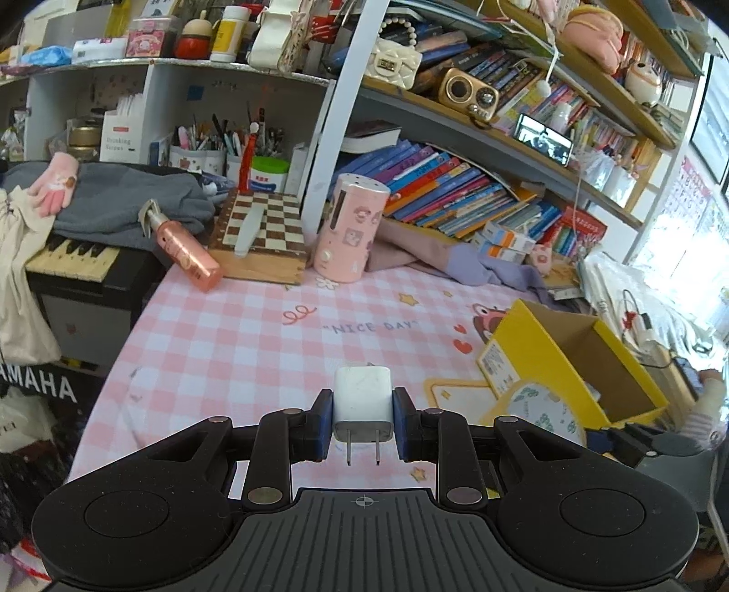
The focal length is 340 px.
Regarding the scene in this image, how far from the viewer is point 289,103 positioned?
2.347 feet

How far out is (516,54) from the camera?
20.87 inches

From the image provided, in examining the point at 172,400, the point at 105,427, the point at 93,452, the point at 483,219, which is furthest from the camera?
the point at 483,219

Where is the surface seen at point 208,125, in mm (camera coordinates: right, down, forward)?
(-364, -435, 641)

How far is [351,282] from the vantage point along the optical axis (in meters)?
0.541

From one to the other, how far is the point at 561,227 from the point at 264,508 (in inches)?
41.87

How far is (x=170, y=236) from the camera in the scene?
38.0cm

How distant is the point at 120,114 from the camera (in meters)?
0.520

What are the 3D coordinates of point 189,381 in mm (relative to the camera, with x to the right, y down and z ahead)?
(-173, 67, 298)

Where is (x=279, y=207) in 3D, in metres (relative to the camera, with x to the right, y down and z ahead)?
(-0.160, -0.195, 0.589)

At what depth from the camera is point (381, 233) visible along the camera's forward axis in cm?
62.7

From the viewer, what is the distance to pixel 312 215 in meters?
0.624

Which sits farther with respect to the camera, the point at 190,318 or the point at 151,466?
the point at 190,318

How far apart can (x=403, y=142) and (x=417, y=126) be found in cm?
15.9

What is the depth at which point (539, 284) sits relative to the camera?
753 millimetres

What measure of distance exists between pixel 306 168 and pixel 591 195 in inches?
27.60

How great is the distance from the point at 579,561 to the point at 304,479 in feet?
0.855

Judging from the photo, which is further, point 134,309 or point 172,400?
point 134,309

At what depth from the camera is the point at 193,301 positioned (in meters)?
0.389

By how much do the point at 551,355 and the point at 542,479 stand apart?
336mm

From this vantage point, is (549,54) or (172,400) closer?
(172,400)

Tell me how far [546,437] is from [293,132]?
0.864m

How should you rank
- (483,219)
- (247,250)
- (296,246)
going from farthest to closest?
(483,219) → (296,246) → (247,250)
